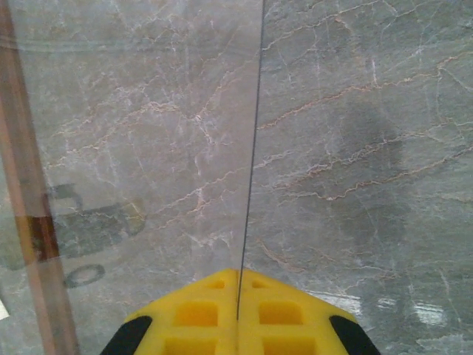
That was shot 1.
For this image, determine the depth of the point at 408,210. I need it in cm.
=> 13.6
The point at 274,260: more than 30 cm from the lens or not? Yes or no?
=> No.
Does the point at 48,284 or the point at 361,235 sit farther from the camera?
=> point at 48,284
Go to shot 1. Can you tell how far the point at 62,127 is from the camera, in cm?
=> 21.1
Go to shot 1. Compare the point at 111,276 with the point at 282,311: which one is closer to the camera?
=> point at 282,311
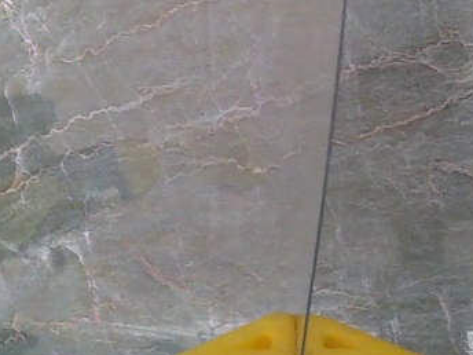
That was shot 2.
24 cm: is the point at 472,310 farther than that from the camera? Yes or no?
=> No.
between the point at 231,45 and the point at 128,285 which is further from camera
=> point at 128,285
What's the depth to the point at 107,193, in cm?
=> 16.6
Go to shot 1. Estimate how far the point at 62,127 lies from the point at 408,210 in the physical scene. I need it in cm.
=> 22.9
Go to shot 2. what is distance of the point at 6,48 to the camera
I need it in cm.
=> 16.2
